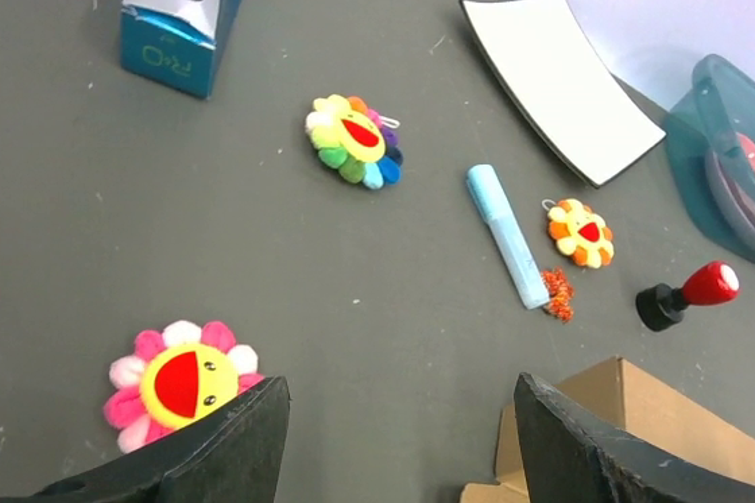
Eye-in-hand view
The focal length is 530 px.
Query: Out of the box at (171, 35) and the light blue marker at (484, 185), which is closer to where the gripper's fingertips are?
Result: the box
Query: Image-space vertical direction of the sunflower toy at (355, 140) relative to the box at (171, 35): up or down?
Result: down
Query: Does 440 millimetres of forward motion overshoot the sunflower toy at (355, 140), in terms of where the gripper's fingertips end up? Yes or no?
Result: yes
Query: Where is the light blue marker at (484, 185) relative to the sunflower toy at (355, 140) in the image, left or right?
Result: right
